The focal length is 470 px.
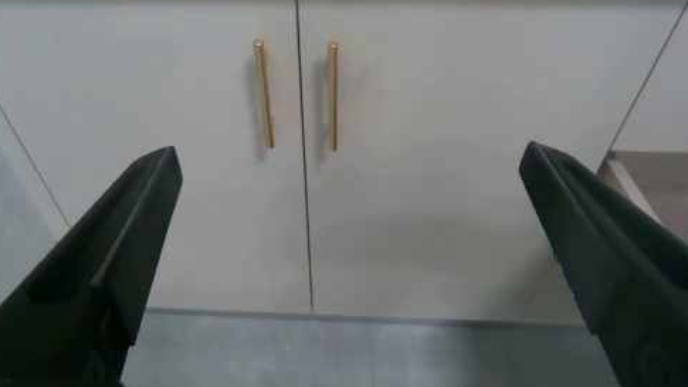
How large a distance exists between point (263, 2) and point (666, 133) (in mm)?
528

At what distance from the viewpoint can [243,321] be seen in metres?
0.993

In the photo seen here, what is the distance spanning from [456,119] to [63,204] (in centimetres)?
60.0

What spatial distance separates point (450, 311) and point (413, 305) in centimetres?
7.7

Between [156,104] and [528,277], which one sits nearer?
[156,104]

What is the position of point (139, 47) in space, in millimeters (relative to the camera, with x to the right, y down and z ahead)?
(-232, -165, 499)

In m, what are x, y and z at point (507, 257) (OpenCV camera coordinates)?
(0.270, 0.106, 0.781)

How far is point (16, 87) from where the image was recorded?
1.762 feet

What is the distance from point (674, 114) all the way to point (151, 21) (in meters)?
0.631

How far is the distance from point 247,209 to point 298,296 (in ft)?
0.827

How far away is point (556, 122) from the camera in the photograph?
583 mm

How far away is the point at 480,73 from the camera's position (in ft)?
1.738

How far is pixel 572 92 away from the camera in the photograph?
0.552m

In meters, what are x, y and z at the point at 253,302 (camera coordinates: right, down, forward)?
(-0.177, 0.210, 0.884)

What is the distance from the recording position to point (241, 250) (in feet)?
2.509

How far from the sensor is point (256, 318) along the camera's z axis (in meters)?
0.997

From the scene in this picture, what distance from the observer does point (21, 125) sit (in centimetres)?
58.0

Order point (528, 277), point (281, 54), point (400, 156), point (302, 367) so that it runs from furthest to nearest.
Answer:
point (302, 367) > point (528, 277) > point (400, 156) > point (281, 54)

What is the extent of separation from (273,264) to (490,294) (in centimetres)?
40.2

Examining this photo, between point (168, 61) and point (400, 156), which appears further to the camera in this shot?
point (400, 156)

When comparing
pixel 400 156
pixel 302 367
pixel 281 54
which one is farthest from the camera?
pixel 302 367

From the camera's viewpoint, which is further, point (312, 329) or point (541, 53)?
point (312, 329)

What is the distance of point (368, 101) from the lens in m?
0.556
